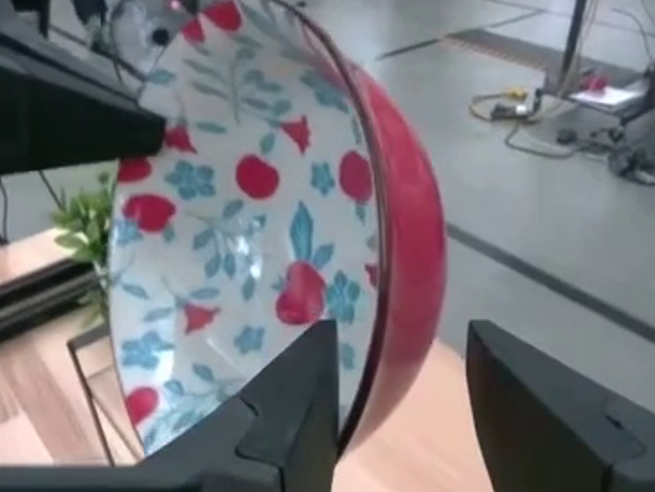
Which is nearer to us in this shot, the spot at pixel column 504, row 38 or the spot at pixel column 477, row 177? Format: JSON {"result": "spot at pixel column 477, row 177"}
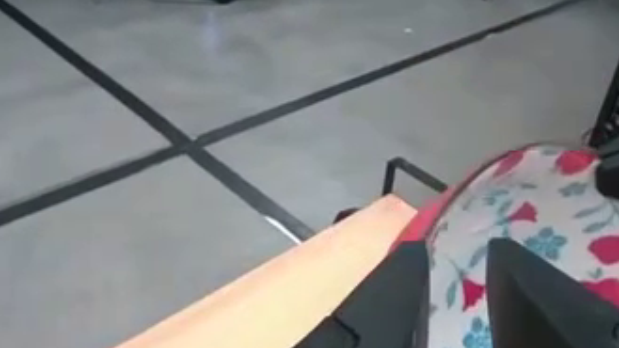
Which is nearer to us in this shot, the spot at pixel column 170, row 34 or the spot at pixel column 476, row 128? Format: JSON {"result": "spot at pixel column 476, row 128"}
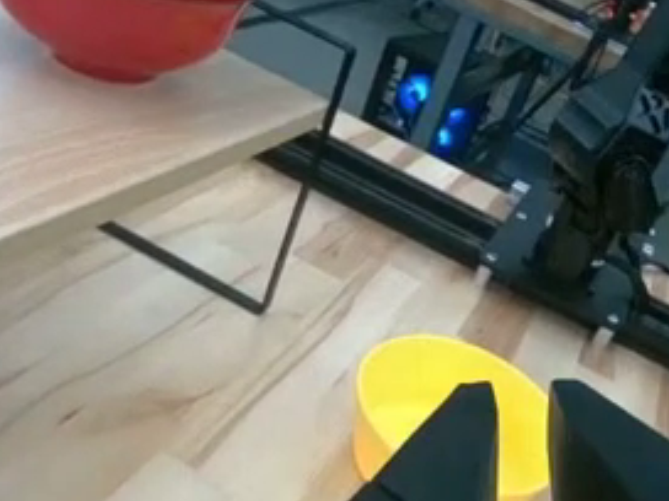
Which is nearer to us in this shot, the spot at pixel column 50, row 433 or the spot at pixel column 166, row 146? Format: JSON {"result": "spot at pixel column 166, row 146"}
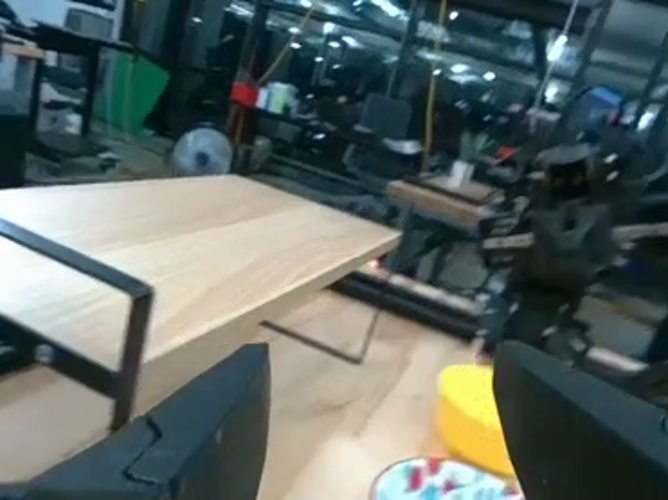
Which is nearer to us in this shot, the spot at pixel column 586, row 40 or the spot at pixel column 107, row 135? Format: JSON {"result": "spot at pixel column 586, row 40"}
